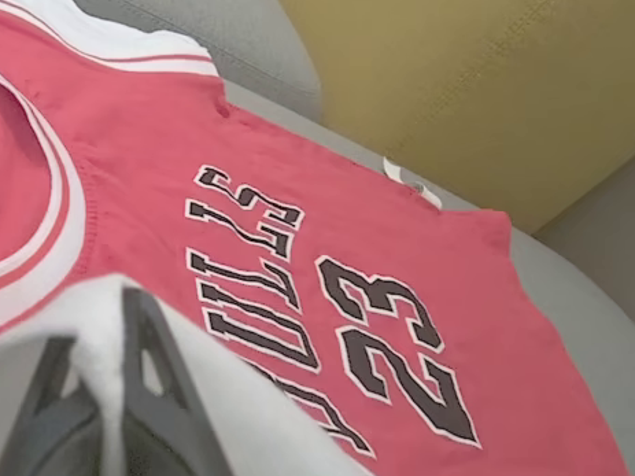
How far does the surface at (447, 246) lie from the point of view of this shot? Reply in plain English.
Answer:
Measured from the camera, the surface at (447, 246) is 49.2 cm away.
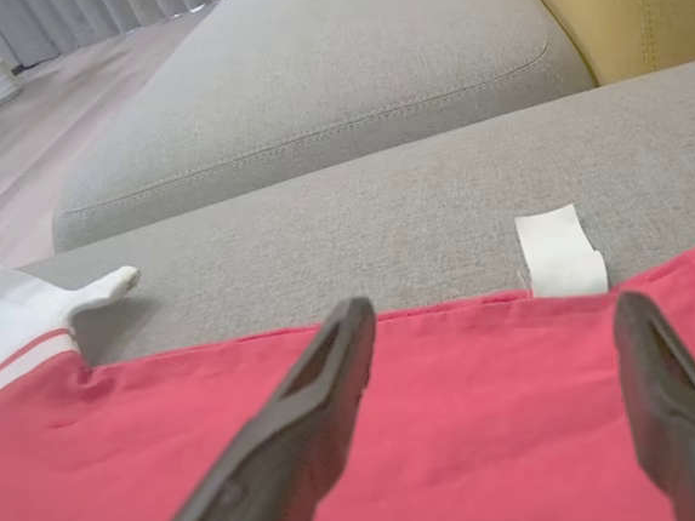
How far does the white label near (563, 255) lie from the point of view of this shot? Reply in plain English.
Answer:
Measured from the camera, the white label near (563, 255) is 21.2 cm away.
